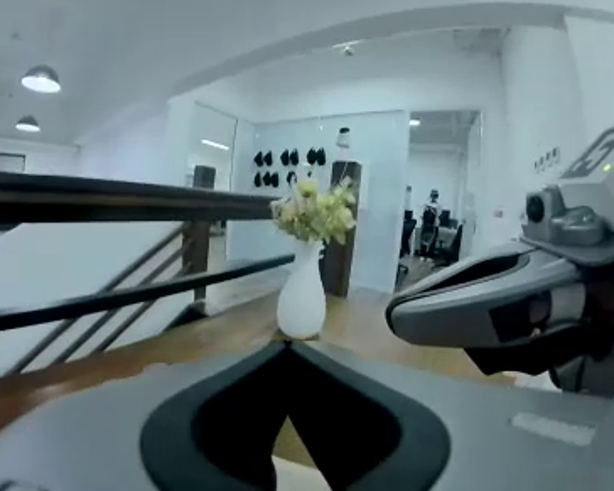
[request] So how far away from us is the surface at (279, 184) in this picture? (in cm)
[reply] Looks like 392.8 cm.
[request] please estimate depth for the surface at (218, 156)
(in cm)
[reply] The surface at (218, 156) sits about 367.8 cm away.
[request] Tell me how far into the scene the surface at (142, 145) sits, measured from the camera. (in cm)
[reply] The surface at (142, 145) sits about 300.3 cm away.
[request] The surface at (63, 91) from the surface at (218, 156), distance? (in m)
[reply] ~3.697 m
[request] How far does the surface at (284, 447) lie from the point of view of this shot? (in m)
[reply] 0.255 m.
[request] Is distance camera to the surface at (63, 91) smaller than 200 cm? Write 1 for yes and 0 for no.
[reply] 0
